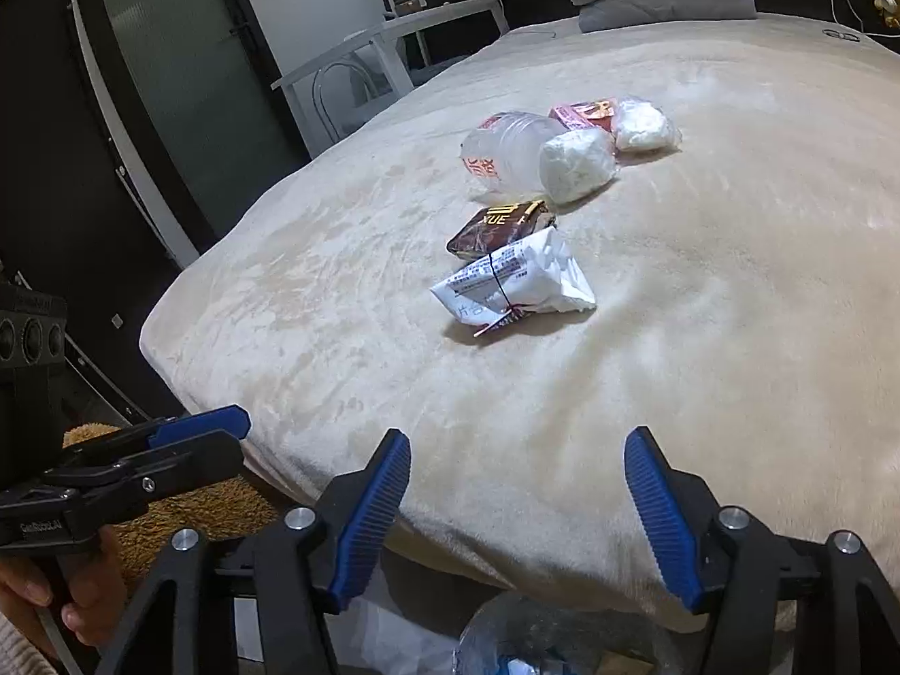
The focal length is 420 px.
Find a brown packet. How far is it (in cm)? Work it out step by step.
Pixel: (502, 226)
Opposite edges: (448, 249), (545, 204)
Span in pixels = √((545 − 448)² + (249 − 204)²) = 107 px
True span ≈ 7.3 cm
Distance = focal length × true span / span in pixels = 420 × 7.3 / 107 = 28.7 cm
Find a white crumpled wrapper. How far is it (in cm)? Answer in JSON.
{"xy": [515, 284], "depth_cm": 22.2}
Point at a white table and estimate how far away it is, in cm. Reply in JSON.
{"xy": [390, 45], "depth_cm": 102.1}
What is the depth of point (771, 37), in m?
0.686
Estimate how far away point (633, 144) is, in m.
0.287
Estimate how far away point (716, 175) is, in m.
0.269
